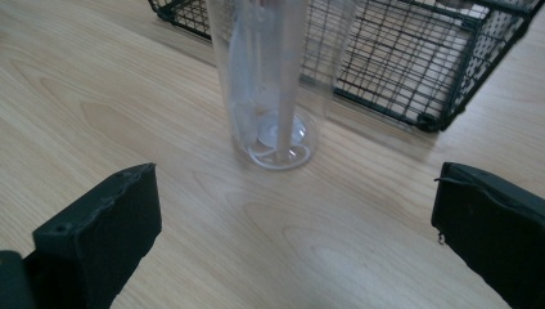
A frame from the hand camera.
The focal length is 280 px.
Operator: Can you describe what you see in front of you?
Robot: A clear plastic cup stands on a light wood-grain table in front of a dark wire mesh basket, with my two dark gripper fingers at the sides.
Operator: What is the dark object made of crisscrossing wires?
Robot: It is a wire mesh basket.
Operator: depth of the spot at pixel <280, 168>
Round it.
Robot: 0.20 m.
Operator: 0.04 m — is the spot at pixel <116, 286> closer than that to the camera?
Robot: Nope.
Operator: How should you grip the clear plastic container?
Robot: Gently, around its sides, keeping it upright.
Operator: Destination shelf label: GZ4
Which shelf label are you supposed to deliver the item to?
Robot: The item should go to the shelf labelled GZ4.
